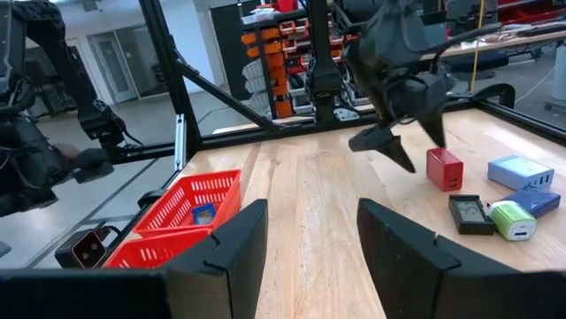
Is the red block at (445, 167) too far for the gripper's fingertips, given they can travel 20 centimeters at most? True or false? True
Are the fingertips left or right of the light blue block at (516, 172) from this viewpoint? Left
